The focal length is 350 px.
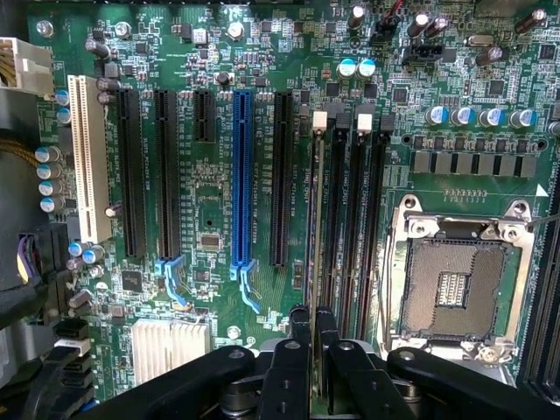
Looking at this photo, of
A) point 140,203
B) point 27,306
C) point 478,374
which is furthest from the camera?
point 140,203

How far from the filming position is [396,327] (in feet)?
0.631

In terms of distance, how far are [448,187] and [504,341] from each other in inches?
3.70

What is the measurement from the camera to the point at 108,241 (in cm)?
19.8

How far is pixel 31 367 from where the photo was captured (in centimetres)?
20.9

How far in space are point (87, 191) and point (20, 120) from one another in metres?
0.054

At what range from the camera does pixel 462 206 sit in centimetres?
17.9

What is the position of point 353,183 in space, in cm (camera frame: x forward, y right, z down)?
(17.7, 3.8, -1.6)

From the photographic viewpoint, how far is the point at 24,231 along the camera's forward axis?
0.602 ft

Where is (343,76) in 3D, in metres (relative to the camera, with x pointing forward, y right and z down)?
(0.165, 0.031, -0.066)

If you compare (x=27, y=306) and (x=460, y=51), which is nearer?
(x=27, y=306)

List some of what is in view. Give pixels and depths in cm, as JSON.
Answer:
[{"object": "empty cpu socket", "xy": [455, 280], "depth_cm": 18.6}, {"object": "motherboard", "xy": [210, 227], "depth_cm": 19.2}, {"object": "ram", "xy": [315, 219], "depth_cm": 18.4}, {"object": "silver heatsink", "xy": [171, 346], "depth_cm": 19.9}]

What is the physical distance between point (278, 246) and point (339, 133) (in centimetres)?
6.7

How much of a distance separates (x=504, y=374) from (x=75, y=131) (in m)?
0.258

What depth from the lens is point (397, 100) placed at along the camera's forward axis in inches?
6.72

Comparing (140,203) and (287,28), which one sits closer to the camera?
(287,28)

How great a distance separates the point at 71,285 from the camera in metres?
0.202

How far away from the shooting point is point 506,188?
175mm
